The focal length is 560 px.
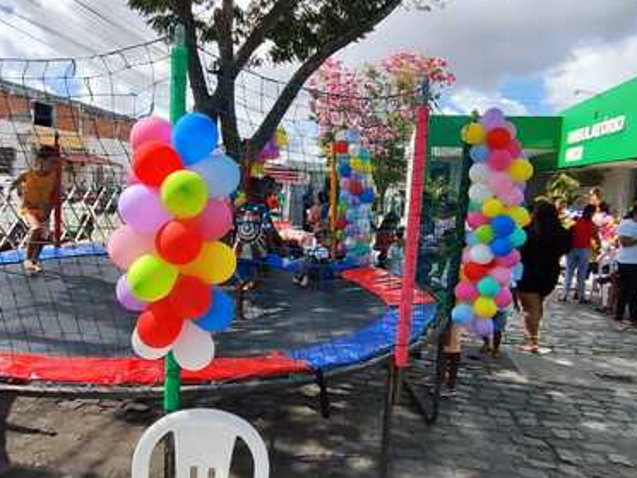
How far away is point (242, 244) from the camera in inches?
215

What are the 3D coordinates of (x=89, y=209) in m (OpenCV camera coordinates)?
(-4.10, -0.52, 9.70)

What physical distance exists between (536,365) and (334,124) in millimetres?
4726

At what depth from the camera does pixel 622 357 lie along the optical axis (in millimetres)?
5988

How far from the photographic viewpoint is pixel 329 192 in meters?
8.57

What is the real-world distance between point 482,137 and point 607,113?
36.8ft

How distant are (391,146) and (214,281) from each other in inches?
433

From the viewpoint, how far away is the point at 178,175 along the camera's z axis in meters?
1.69

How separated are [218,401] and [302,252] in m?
5.25

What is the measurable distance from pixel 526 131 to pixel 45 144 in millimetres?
15606

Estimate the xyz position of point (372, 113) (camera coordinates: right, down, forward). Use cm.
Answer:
(67, -160, 726)

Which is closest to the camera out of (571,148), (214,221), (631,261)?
(214,221)

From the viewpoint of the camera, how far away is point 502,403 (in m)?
4.47

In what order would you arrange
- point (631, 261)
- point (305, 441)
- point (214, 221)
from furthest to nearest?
point (631, 261)
point (305, 441)
point (214, 221)

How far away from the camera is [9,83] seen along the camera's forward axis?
106 inches

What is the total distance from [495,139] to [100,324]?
10.5 feet

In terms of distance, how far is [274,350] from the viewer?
3580 millimetres

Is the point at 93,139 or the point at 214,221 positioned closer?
the point at 214,221

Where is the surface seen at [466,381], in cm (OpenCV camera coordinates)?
(123, 120, 493)

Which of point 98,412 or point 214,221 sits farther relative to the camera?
point 98,412

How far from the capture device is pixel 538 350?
590cm

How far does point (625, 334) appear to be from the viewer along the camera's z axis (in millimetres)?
6979

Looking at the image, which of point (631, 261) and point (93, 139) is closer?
point (93, 139)
